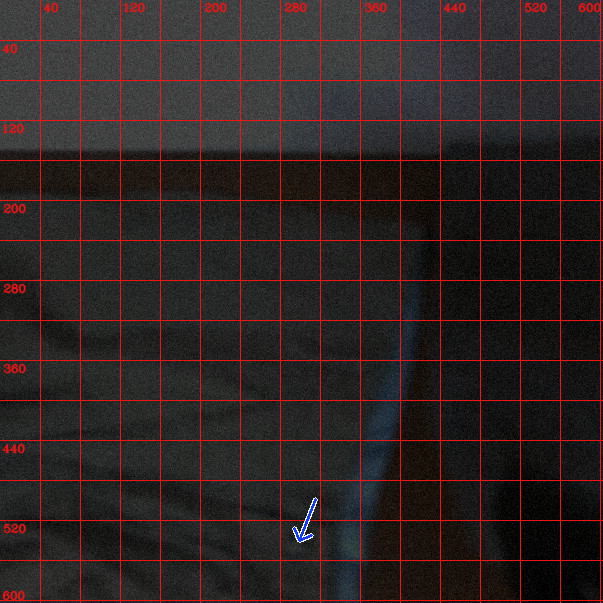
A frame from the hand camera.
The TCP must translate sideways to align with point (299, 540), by 43 mm right.
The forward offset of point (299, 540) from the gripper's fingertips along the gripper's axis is 174 mm.
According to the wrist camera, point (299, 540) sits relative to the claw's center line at 206 mm down.
